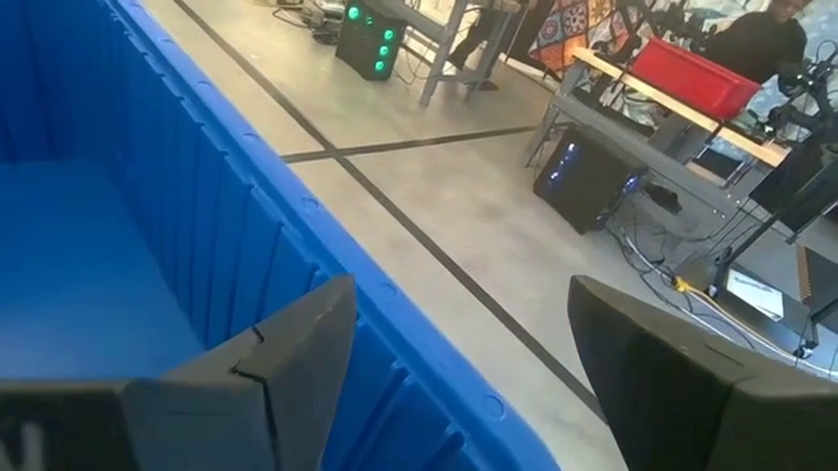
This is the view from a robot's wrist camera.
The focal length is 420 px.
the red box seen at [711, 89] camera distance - 2140 millimetres
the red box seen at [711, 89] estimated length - 606 millimetres
